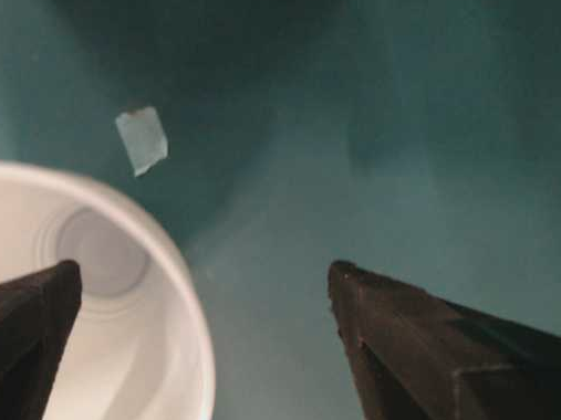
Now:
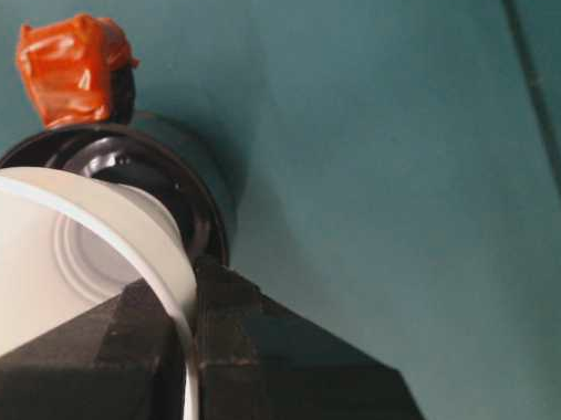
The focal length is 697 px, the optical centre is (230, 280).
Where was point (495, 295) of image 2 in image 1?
out of view
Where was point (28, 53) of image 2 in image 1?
out of view
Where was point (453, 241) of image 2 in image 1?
out of view
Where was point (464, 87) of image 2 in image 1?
out of view
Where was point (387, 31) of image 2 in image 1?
out of view
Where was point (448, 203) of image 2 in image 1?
out of view
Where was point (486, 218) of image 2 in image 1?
out of view
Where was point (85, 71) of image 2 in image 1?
out of view
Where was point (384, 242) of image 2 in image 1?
out of view
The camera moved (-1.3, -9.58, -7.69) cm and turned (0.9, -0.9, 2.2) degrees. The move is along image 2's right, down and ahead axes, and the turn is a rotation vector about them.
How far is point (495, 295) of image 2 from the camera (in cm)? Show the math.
Match in image 1: out of view, so can't triangulate
Estimated depth ≈ 25.5 cm
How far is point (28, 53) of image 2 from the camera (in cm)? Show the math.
Match in image 1: out of view, so can't triangulate
Estimated depth ≈ 16.7 cm
